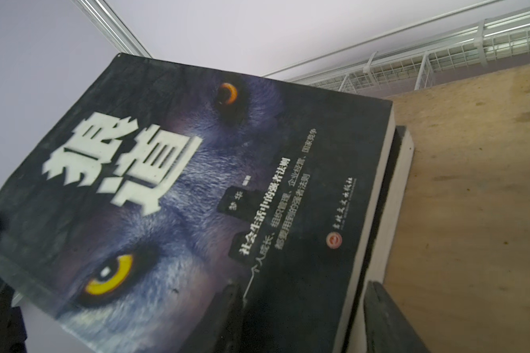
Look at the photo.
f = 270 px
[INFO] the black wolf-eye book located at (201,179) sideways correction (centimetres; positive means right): -5
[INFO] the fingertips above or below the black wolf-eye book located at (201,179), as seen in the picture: below
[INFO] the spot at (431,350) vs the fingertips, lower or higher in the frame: lower
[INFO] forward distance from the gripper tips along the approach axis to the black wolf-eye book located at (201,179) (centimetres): 5
